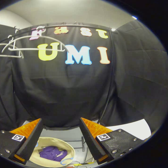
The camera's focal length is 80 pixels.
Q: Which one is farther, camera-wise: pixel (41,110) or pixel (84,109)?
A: Pixel (84,109).
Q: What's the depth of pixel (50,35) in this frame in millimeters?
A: Approx. 816 millimetres.
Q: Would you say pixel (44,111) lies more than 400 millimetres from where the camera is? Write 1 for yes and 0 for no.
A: 1
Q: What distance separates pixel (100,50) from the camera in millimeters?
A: Approx. 952 millimetres.
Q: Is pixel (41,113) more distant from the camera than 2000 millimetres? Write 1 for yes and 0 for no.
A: 0
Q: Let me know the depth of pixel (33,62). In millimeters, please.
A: Approx. 791 millimetres.
